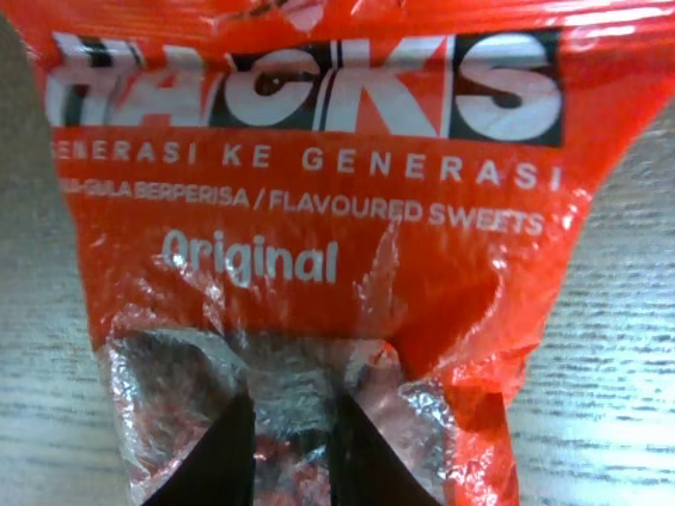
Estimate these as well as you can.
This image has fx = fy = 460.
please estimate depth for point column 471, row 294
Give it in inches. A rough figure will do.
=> 3 inches
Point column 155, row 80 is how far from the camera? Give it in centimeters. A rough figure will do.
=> 9 centimeters
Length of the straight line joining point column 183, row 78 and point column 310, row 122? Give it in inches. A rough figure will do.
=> 1 inch
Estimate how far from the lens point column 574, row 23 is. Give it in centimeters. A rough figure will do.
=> 8 centimeters
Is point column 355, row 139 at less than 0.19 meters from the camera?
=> yes
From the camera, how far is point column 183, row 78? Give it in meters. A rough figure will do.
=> 0.09 meters
